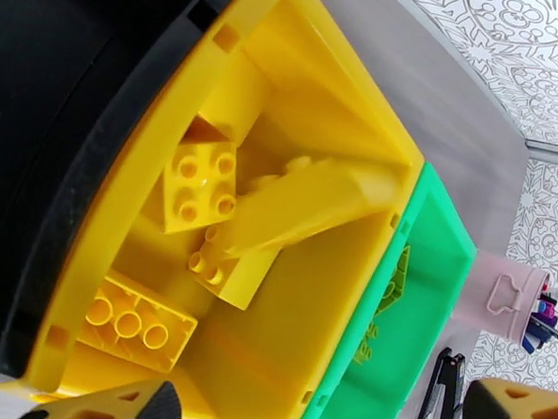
What's the forward offset of the yellow bin at (x=334, y=92) from the fingertips along the tool axis?
Answer:
I'd say 9.0cm.
What lateral correction lines the TCP up with the green bin at (x=438, y=252)?
Answer:
Looks like 8.4cm to the right.
In this wrist-cam shot, is the black bin at (x=15, y=83) on the left or the right side of the fingers?
Answer:
Left, as far as I can tell.
What's the approach-axis offset to the black bin at (x=15, y=83) from the fingertips?
Answer:
6.5cm more.
